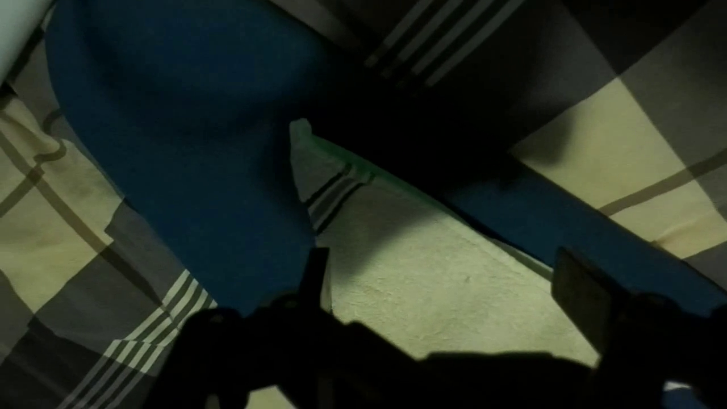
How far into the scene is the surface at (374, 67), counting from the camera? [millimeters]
~228 millimeters
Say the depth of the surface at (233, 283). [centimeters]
~28.3 centimeters
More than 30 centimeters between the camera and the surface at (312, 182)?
No
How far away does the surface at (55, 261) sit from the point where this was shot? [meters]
~0.318 meters
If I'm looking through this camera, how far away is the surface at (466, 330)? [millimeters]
~252 millimeters
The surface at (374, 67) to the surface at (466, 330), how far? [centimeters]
~16.3 centimeters
